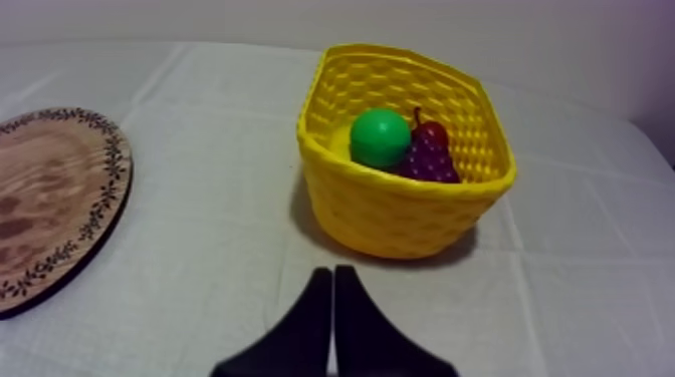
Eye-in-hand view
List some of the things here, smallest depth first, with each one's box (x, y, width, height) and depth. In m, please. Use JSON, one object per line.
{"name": "yellow woven basket", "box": [297, 44, 219, 215], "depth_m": 0.281}
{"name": "round wooden board", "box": [0, 108, 132, 211], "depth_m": 0.335}
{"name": "white tablecloth", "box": [0, 42, 675, 335], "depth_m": 0.356}
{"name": "green ball", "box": [351, 108, 60, 60], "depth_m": 0.365}
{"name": "red cherry", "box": [412, 107, 37, 40], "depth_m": 0.416}

